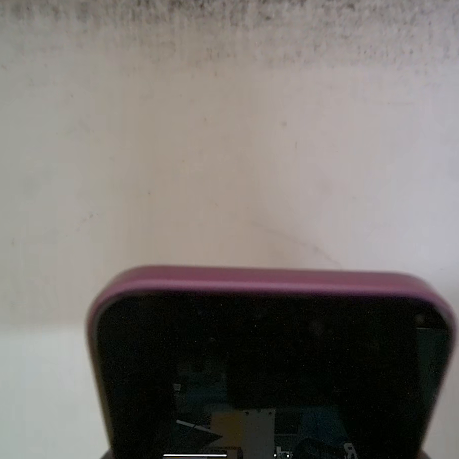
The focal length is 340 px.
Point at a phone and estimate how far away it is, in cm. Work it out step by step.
Pixel: (306, 432)
Edges: (106, 420), (429, 420)
Span in pixels = 429 - 106 = 323 px
Actual span: about 7.2 cm
Depth = focal length * actual span / span in pixels = 340 * 7.2 / 323 = 7.6 cm
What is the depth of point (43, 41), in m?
0.135
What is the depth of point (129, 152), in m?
0.136
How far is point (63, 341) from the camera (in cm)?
13.6
